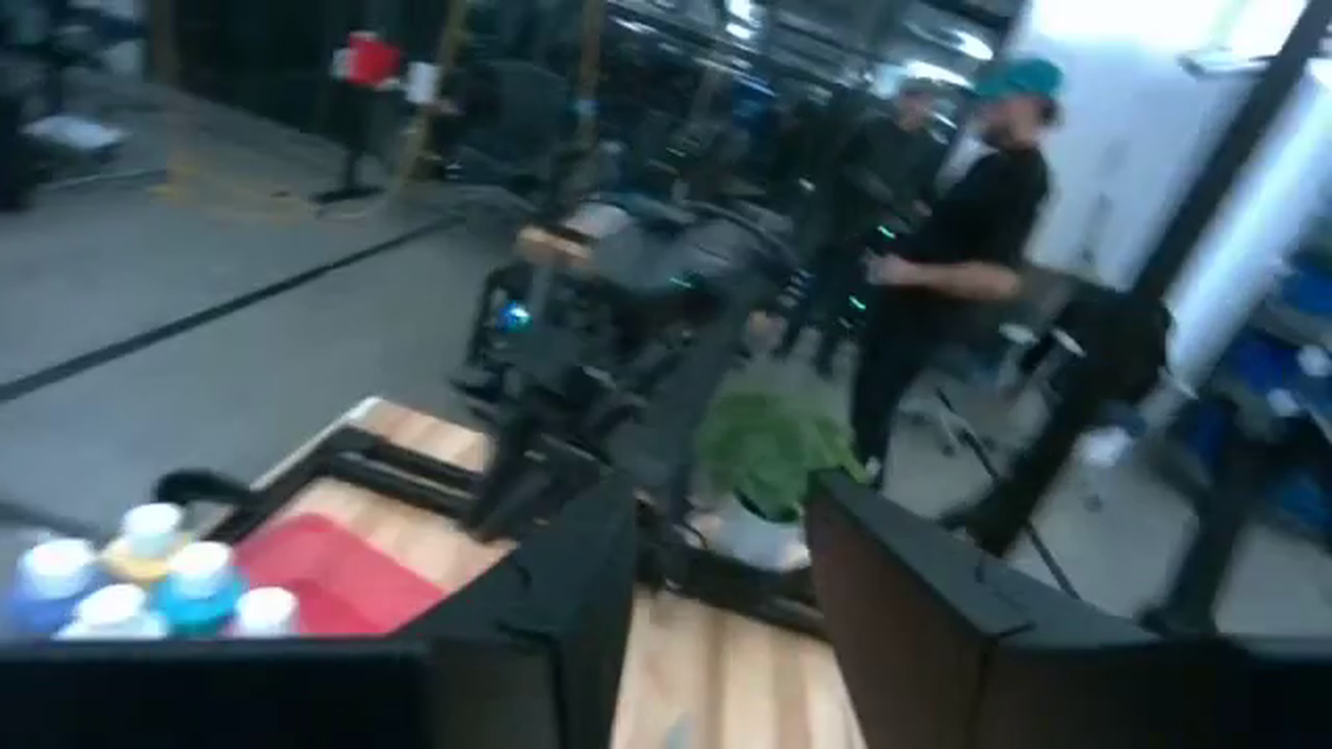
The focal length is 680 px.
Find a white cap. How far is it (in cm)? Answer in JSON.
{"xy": [57, 564], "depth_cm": 37.8}
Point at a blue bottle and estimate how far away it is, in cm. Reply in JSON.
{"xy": [196, 596], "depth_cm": 41.0}
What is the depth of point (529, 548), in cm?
7.6
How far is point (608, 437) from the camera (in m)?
0.45
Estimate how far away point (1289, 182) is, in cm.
336.9
